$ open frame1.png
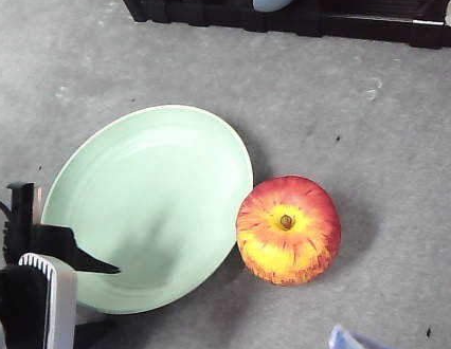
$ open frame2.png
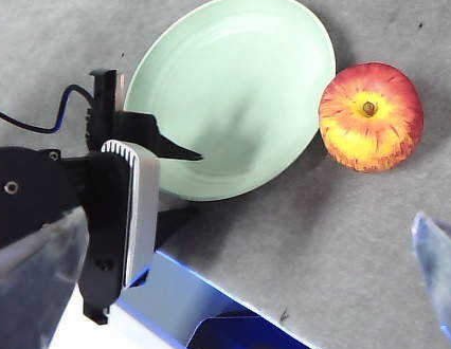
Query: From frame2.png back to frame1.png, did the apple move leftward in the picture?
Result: yes
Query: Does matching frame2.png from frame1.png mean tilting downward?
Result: yes
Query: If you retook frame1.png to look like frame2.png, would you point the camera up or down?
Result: down
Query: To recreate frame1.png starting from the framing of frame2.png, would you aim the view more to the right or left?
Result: right
